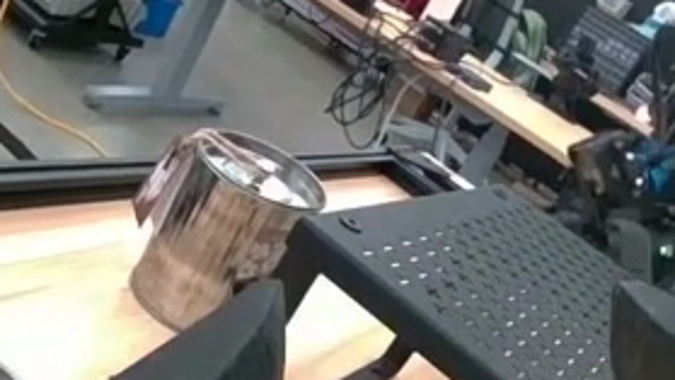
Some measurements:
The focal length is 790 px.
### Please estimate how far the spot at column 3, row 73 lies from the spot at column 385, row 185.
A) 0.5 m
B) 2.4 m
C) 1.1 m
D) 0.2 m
B

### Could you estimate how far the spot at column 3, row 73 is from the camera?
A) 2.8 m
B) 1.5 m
A

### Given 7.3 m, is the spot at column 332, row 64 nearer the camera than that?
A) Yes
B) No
A

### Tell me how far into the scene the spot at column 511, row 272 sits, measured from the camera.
0.3 m

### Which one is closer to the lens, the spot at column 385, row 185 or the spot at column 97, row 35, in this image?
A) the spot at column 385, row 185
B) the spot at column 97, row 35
A

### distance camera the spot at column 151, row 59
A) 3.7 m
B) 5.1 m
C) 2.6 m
A

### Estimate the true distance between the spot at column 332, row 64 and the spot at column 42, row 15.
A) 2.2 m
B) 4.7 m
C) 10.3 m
A

